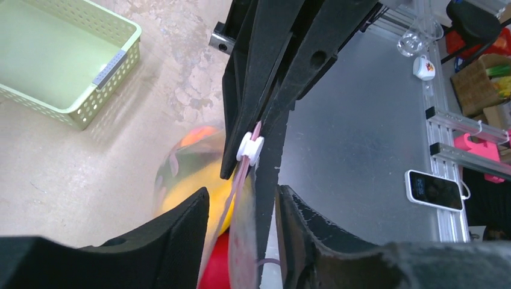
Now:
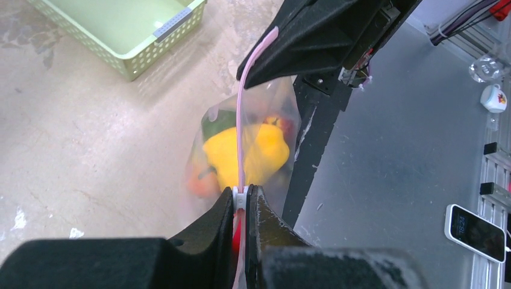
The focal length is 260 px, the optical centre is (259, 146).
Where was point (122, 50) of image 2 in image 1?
[64, 104]
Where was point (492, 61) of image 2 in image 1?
[414, 36]
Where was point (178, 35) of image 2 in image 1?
[119, 76]
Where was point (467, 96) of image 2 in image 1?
[401, 71]
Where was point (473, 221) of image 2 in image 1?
[430, 180]
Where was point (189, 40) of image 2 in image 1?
[132, 78]
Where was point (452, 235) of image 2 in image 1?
[414, 198]
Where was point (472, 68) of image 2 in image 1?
[399, 45]
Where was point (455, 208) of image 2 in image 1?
[411, 173]
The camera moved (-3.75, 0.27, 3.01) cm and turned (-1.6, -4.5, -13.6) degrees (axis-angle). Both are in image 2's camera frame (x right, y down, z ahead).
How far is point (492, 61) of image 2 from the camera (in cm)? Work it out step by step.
Match in image 1: (414, 36)
Lens distortion: small
Corrected for the turn = (414, 36) rotated by (1.6, 4.5, 13.6) degrees = (469, 66)
Shift in x = 469 − 492 = -23 px
Pixels from centre = 469 − 259 = 210 px
Depth = (focal length × move right − pixels from centre × move ahead) ÷ shift = (260 × (-3.75) − 210 × 3.01) ÷ (-23) = (-975 − 632.1) ÷ (-23) = -1607.1 ÷ (-23) = 69.9 cm
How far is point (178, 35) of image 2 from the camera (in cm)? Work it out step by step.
Match in image 1: (119, 76)
Lens distortion: small
Corrected for the turn = (119, 76) rotated by (1.6, 4.5, 13.6) degrees = (163, 43)
Shift in x = 163 − 178 = -15 px
Pixels from centre = 163 − 259 = -96 px
Depth = (focal length × move right − pixels from centre × move ahead) ÷ shift = (260 × (-3.75) − (-96) × 3.01) ÷ (-15) = (-975 − (-288.96)) ÷ (-15) = -686.04 ÷ (-15) = 45.7 cm
